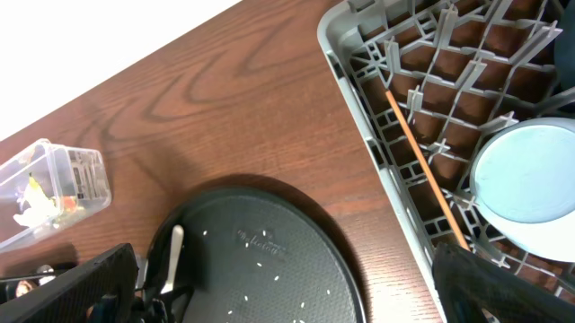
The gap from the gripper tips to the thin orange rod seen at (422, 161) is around 270 millimetres.
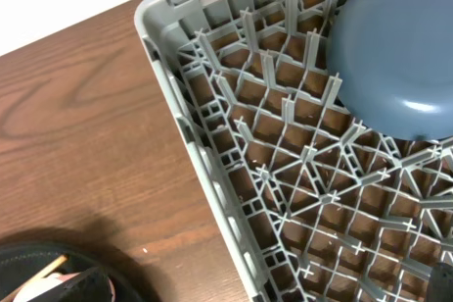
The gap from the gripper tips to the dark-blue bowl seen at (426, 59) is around 302 millimetres.
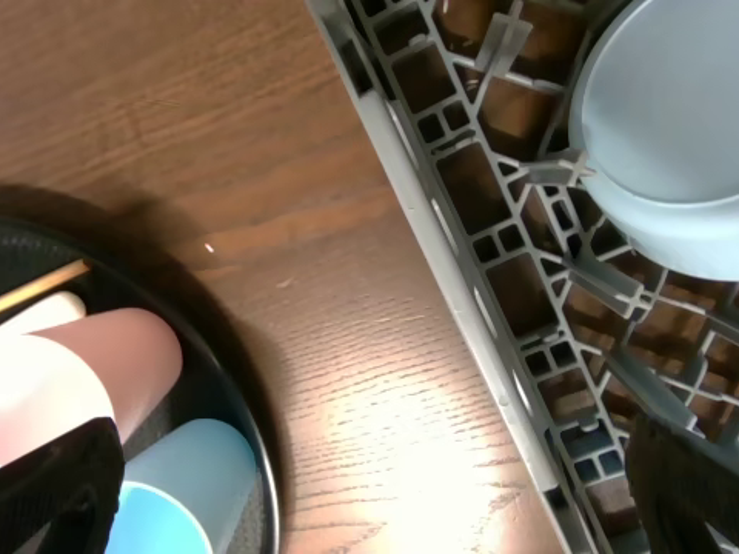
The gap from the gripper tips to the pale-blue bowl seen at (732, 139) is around 148 millimetres.
